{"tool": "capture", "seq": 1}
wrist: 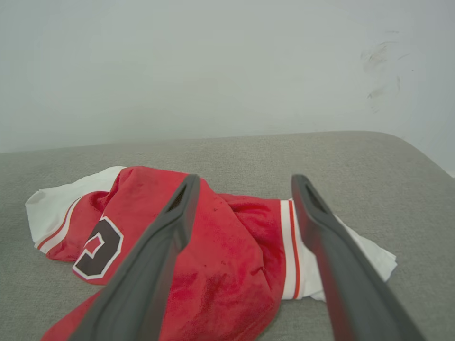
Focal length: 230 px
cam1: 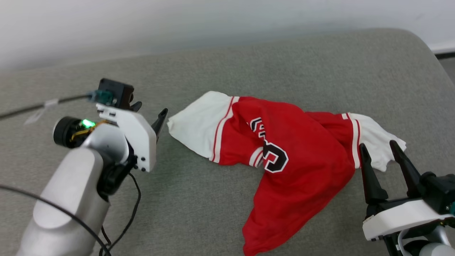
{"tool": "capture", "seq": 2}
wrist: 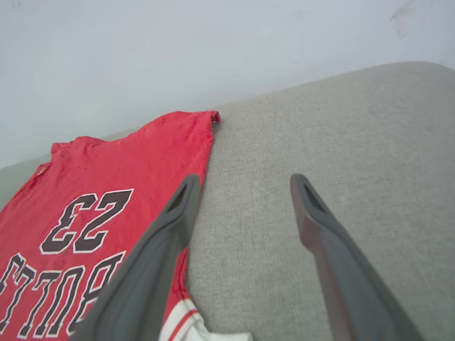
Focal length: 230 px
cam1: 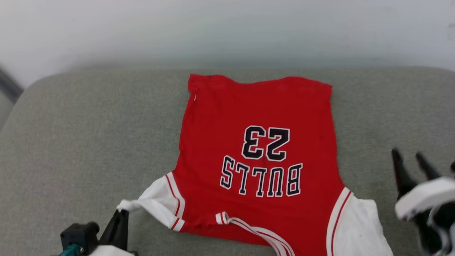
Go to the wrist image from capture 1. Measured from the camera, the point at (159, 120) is 650 millimeters away.
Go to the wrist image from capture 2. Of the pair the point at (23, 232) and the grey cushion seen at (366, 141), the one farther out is the point at (23, 232).
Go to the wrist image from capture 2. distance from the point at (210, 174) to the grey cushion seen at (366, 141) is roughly 176 millimeters
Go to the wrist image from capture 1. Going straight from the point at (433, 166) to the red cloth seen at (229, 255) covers 373 millimeters.
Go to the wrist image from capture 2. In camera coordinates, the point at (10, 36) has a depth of 497 millimeters.
